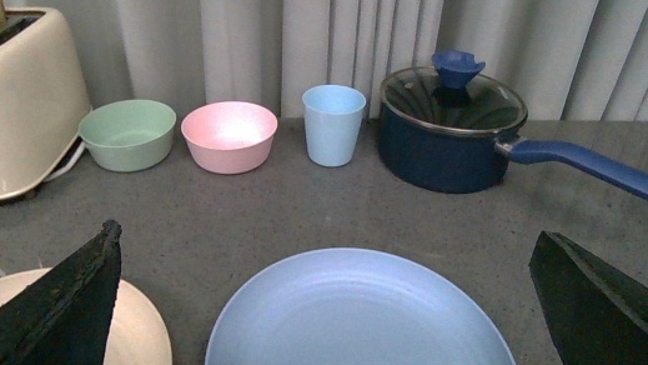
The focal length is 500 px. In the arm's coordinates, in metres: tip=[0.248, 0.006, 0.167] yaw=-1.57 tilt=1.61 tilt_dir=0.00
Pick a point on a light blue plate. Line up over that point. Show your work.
Light blue plate: at (362, 345)
Where the gripper would land: below the picture
Gap right in the picture ≈ 0.050 m
Gap up in the picture ≈ 0.192 m
Picture right, in the arm's axes = (cos(yaw), sin(yaw)) = (cos(-1.57), sin(-1.57)) = (0.001, -1.000)
Picture up, in the arm's axes = (-sin(yaw), cos(yaw)) = (1.000, 0.001)
Move = gap right * picture right + gap up * picture up = 0.050 * (0.001, -1.000) + 0.192 * (1.000, 0.001) = (0.192, -0.050) m
Target = tip + move = (0.248, 0.006) + (0.192, -0.050) = (0.440, -0.044) m
Distance to move = sqrt(0.192^2 + (-0.050)^2) = 0.198 m
Already lined up (within 0.02 m)? 0.198 >= 0.02, so no
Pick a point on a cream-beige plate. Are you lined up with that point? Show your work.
Cream-beige plate: at (145, 354)
Where the gripper would land: below the picture
Gap right in the picture ≈ -0.115 m
Gap up in the picture ≈ 0.170 m
Picture right, in the arm's axes = (cos(yaw), sin(yaw)) = (cos(-1.57), sin(-1.57)) = (0.001, -1.000)
Picture up, in the arm's axes = (-sin(yaw), cos(yaw)) = (1.000, 0.001)
Move = gap right * picture right + gap up * picture up = -0.115 * (0.001, -1.000) + 0.170 * (1.000, 0.001) = (0.170, 0.115) m
Target = tip + move = (0.248, 0.006) + (0.170, 0.115) = (0.418, 0.121) m
Distance to move = sqrt(0.170^2 + 0.115^2) = 0.205 m
Lined up (within 0.02 m)? 0.205 >= 0.02, so no
